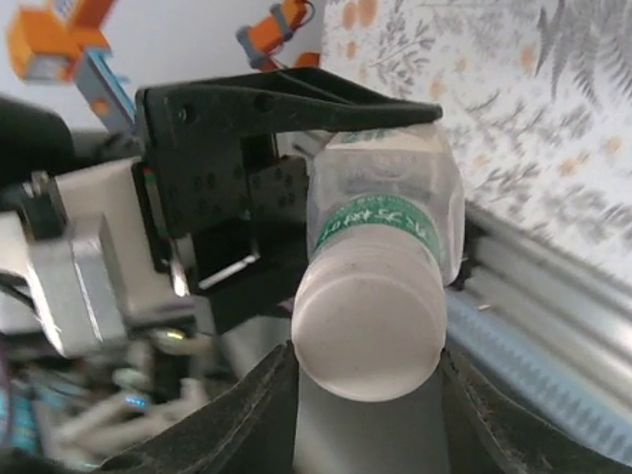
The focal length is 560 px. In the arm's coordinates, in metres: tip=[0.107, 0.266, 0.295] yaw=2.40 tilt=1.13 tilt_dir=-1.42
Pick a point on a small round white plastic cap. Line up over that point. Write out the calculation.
Small round white plastic cap: pixel (366, 337)
Where the gripper would land: (369, 356)
Gap right in the picture ~ 0.006 m
Gap up in the picture ~ 0.008 m
Picture right, in the arm's axes = (cos(yaw), sin(yaw)) = (cos(2.40), sin(2.40)) = (-0.737, 0.675)
Picture up, in the arm's axes = (-sin(yaw), cos(yaw)) = (-0.675, -0.737)
Move = gap right * picture right + gap up * picture up = 0.006 * (-0.737, 0.675) + 0.008 * (-0.675, -0.737) = (-0.010, -0.002) m
Target = tip + move = (0.107, 0.266) + (-0.010, -0.002) = (0.097, 0.264) m
Length of the move = sqrt((-0.010)**2 + (-0.002)**2) = 0.010 m
Lined up to begin with (within 0.02 m)? 0.010 < 0.02, so yes
